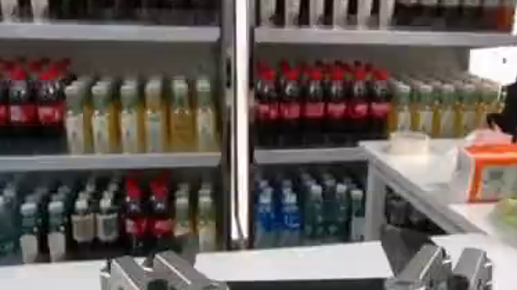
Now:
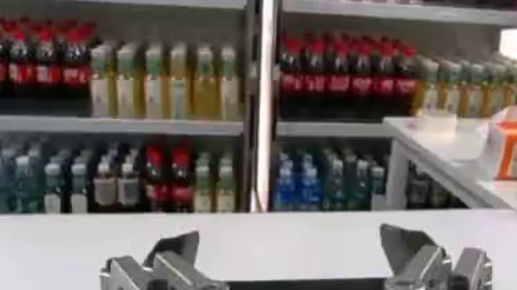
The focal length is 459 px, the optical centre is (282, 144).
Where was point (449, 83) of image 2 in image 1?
[422, 104]
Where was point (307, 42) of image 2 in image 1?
[281, 70]
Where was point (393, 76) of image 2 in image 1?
[367, 100]
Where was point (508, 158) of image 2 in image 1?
[477, 181]
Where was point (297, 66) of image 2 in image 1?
[272, 95]
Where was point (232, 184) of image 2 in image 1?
[212, 214]
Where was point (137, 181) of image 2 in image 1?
[116, 216]
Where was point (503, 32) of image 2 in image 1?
[472, 52]
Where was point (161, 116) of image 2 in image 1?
[137, 150]
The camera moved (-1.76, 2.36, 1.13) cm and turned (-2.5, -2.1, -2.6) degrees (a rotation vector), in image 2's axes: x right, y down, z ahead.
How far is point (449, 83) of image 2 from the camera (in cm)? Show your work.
Match in image 1: (422, 104)
Lens distortion: small
Without the rotation = (422, 104) rotated by (2.5, 2.1, 2.6) degrees = (443, 90)
Disparity in y = 90 - 83 = 7 px, too small to triangulate
Depth by eye ≈ 143.3 cm
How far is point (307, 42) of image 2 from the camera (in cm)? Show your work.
Match in image 1: (281, 70)
Lens distortion: small
Without the rotation = (281, 70) rotated by (2.5, 2.1, 2.6) degrees = (302, 50)
Disparity in y = 50 - 42 = 8 px, too small to triangulate
Depth by eye ≈ 138.5 cm
